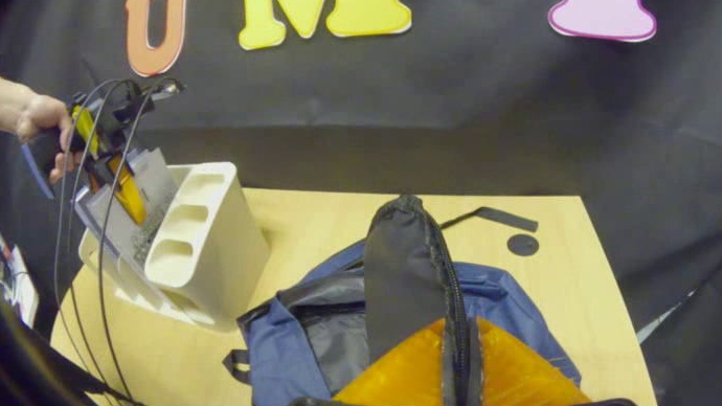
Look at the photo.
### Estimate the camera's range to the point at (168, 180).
It's 550 millimetres away.

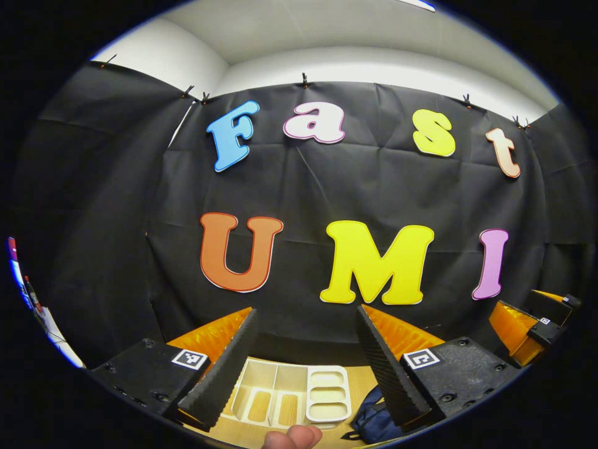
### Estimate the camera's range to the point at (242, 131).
It's 740 millimetres away.

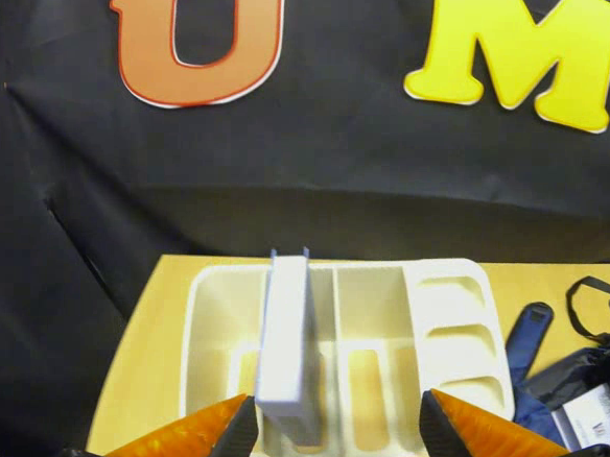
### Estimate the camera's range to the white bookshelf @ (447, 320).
It's 289 millimetres away.

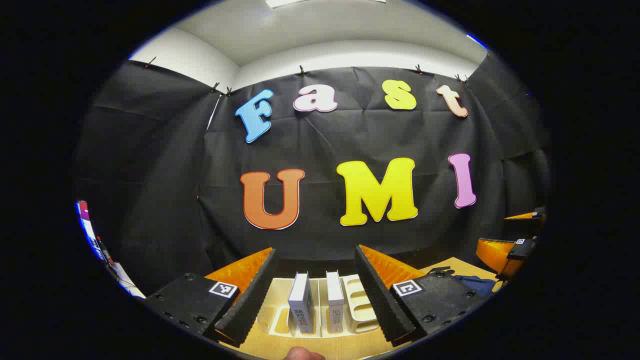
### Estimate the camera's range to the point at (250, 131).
It's 794 millimetres away.

